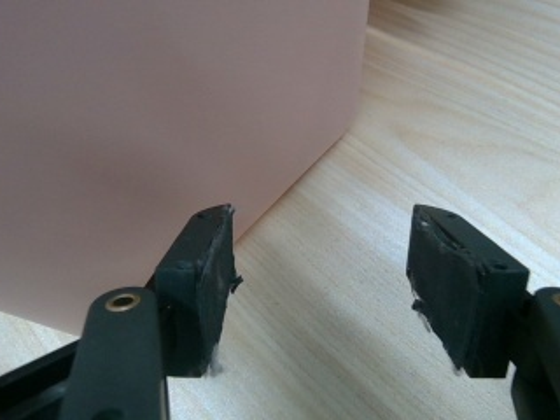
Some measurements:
**Question:** Find the distance between the pink box wall at (111, 121) and the camera. In centimetres, please.
**Answer:** 8.0cm

**Question:** Estimate how far from the lens pixel (452, 83) is. In centimetres, please.
**Answer:** 18.2cm

**Question:** Which object, pixel (506, 109) or pixel (391, 336), has more distance to the camera?
**Answer:** pixel (506, 109)

**Question:** How far away does pixel (357, 366) sit from the point where this was shot? In centimetres, please.
**Answer:** 12.5cm

**Question:** Which is closer to the camera if you compare pixel (280, 181) and pixel (298, 384)?
**Answer:** pixel (298, 384)

**Question:** Give the depth of pixel (546, 30) relative to the camera. In centimetres, please.
**Answer:** 19.3cm

**Question:** Q: distance between pixel (452, 83) and the pink box wall at (111, 121)? In centimetres, please.
**Answer:** 16.3cm

